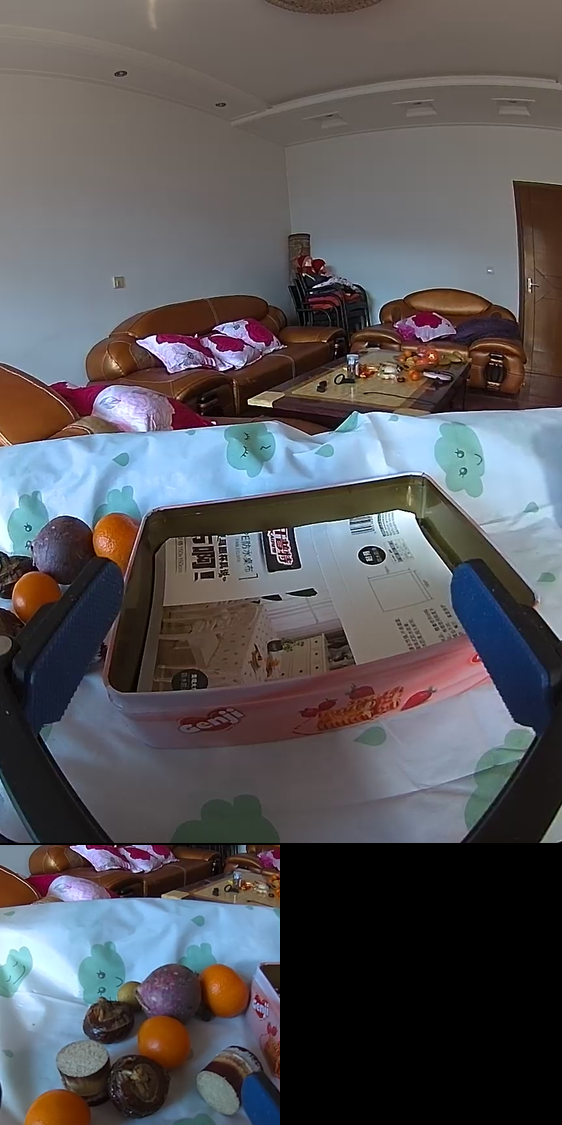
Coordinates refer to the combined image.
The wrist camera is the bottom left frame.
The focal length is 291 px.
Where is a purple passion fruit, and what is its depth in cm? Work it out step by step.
Location: (168, 991)
Endpoints: (138, 986), (201, 997)
Size in pixels = √((201 - 138)² + (997 - 986)²) = 64 px
Real size ≈ 5.0 cm
Depth = focal length · real size / size in pixels = 291 · 5.0 / 64 = 22.7 cm
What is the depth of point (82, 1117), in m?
0.148
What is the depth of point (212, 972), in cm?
22.7
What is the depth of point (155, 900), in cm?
30.1
